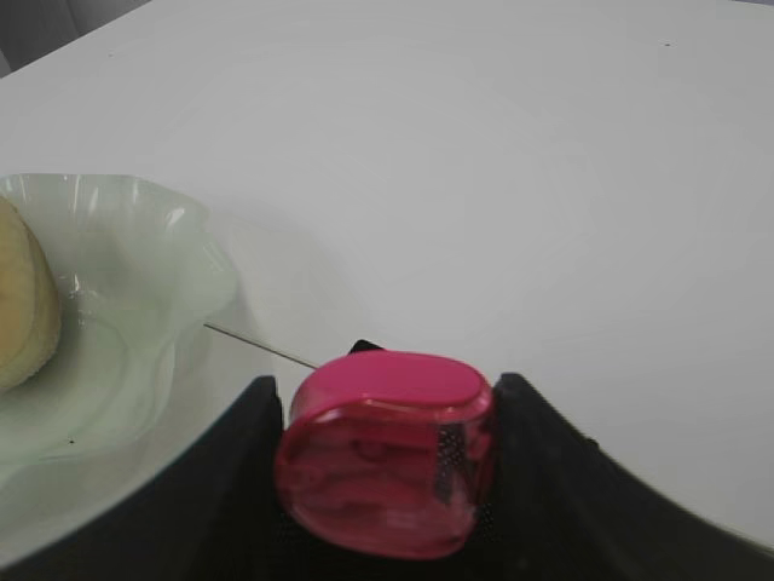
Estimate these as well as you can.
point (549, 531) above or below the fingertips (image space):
below
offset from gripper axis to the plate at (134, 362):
0.129 meters left and 0.103 meters down
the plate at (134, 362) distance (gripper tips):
0.238 meters
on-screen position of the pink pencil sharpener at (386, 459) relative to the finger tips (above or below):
below
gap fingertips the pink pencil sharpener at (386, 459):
0.021 meters
